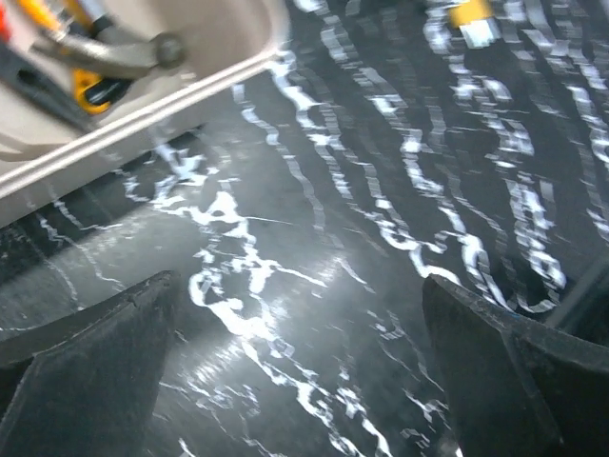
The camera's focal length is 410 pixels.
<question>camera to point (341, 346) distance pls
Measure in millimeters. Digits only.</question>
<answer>292</answer>
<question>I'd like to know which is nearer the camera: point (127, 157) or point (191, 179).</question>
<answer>point (127, 157)</answer>
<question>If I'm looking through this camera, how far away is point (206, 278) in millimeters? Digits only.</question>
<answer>262</answer>
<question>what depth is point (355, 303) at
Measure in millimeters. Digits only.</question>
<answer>299</answer>
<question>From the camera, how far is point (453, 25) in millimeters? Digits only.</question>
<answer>364</answer>
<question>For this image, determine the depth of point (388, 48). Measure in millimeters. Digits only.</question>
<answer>335</answer>
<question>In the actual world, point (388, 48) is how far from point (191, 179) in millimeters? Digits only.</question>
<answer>195</answer>
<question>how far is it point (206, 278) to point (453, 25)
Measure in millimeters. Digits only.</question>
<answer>306</answer>
